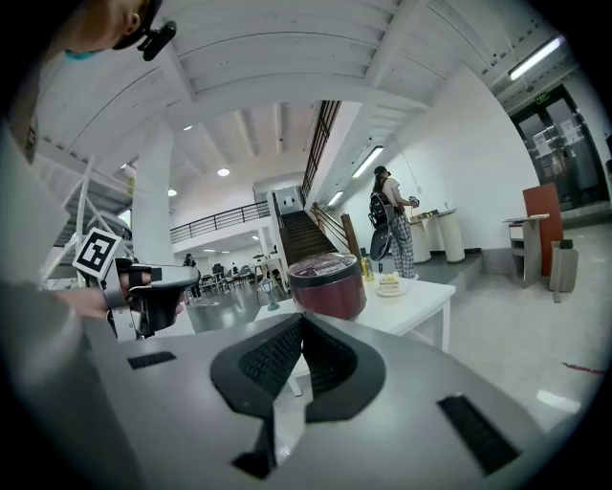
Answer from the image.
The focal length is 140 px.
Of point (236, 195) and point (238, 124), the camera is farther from point (236, 195).
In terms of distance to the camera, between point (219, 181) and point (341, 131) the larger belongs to point (219, 181).
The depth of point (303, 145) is 7.1 metres.
